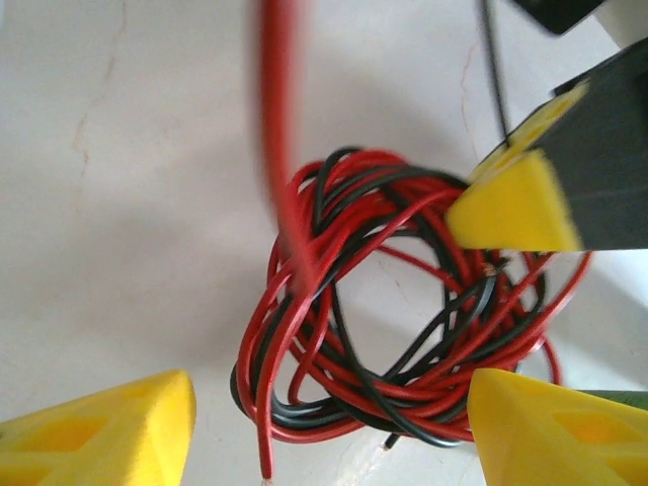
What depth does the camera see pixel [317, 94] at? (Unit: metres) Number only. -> 0.274
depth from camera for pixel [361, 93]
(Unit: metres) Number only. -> 0.290
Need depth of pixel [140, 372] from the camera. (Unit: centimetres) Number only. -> 18.4
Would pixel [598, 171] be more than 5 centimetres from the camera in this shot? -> Yes.
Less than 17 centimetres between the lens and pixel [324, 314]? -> Yes.
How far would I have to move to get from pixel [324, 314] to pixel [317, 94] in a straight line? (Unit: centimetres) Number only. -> 19.0
